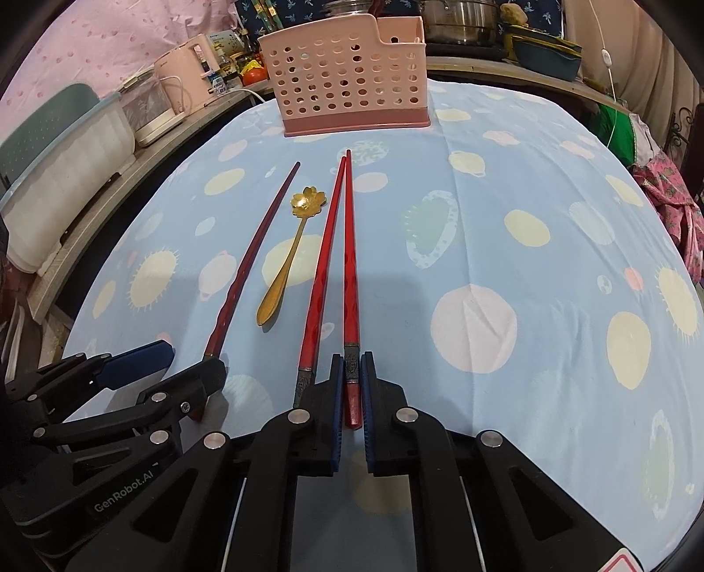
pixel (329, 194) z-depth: 20.7 cm
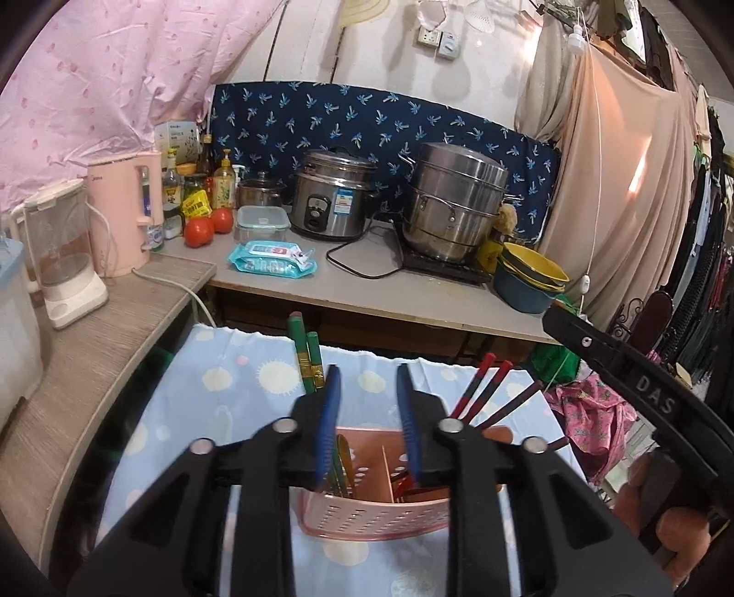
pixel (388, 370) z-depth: 47.1 cm
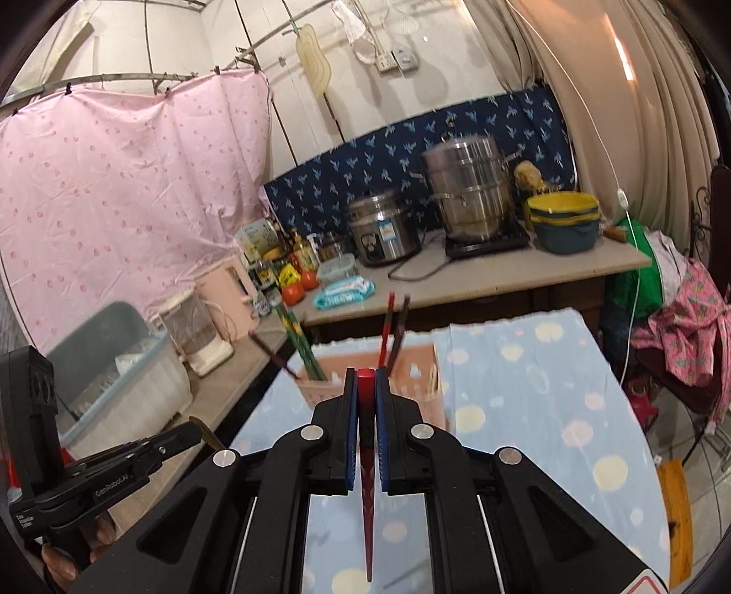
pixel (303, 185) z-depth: 126.2 cm
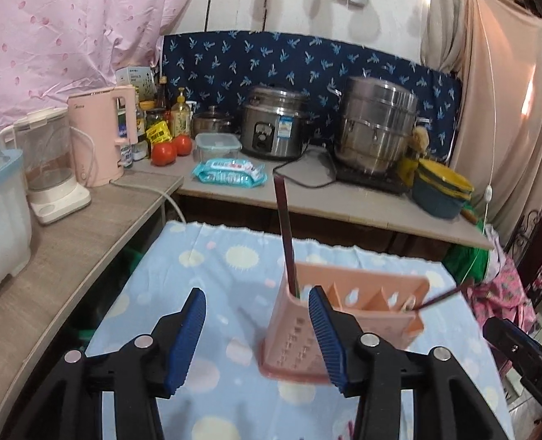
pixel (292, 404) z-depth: 24.4 cm
